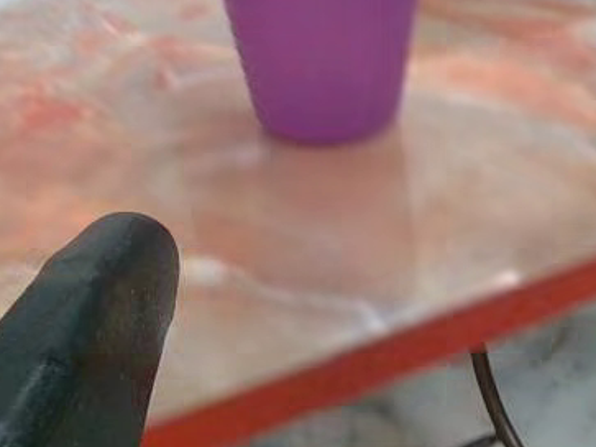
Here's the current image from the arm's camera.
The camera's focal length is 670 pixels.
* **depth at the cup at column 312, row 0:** 192mm.
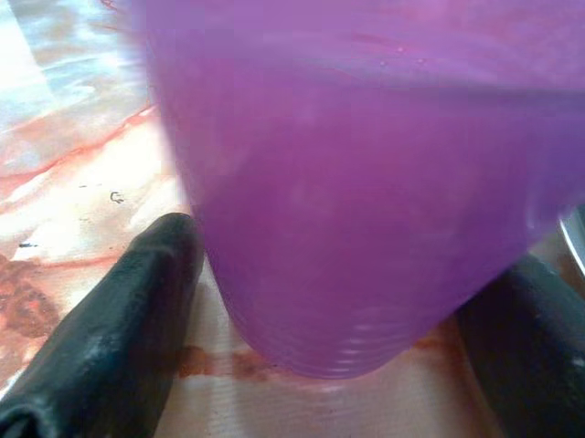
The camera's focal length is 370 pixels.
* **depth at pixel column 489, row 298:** 73mm.
